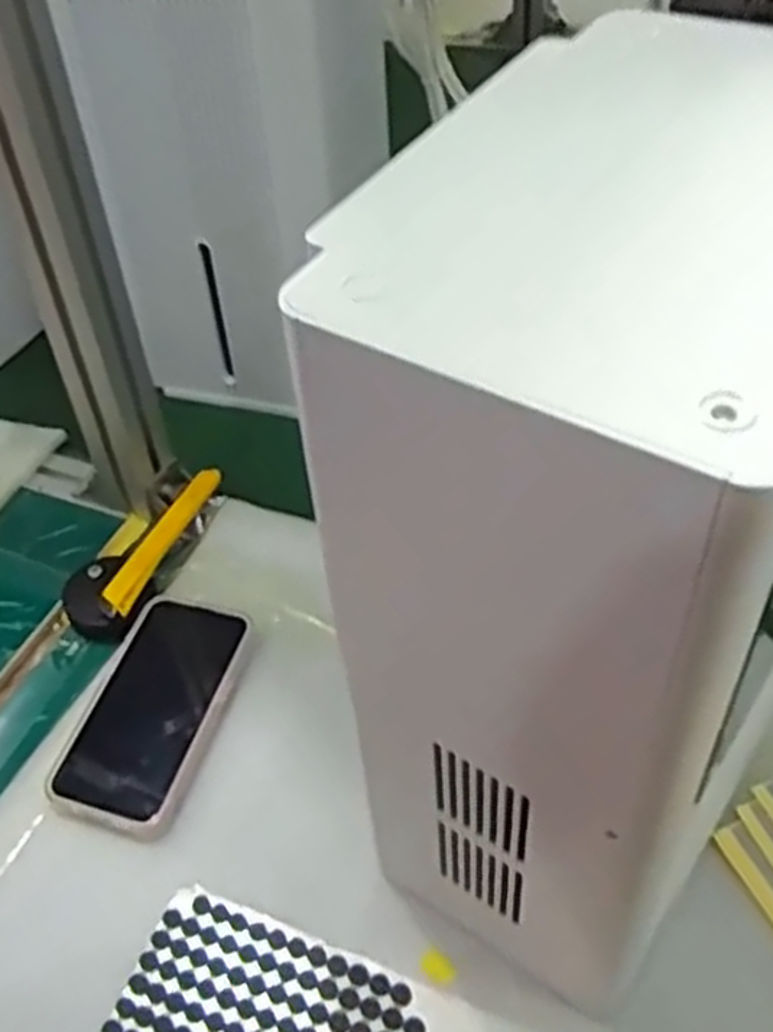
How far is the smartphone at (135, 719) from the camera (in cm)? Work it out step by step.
Edges: (202, 607), (98, 823)
Physical size parallel to the image plane ≈ 14.3 cm
Apparent size = √((202 − 98)² + (823 − 607)²) = 240 px
Focal length ≈ 990 px
Depth = focal length × physical size ÷ apparent size = 990 × 14.3 ÷ 240 = 59.0 cm
